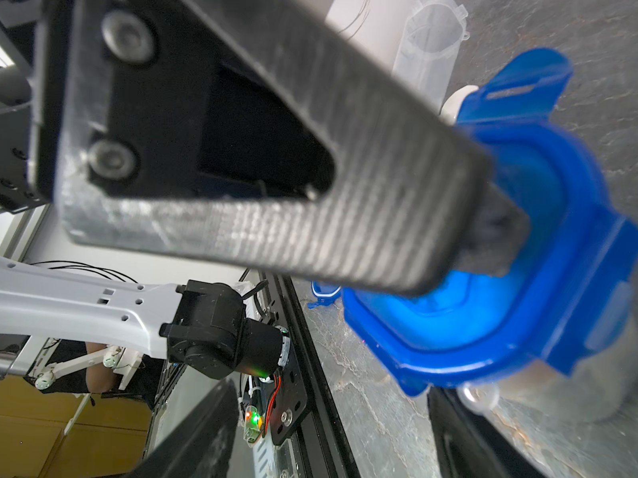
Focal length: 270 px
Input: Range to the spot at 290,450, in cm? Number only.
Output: 29.0
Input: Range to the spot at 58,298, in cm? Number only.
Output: 26.8
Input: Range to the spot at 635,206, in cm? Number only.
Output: 15.4
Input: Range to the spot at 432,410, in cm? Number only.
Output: 9.0
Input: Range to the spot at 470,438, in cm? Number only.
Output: 6.5
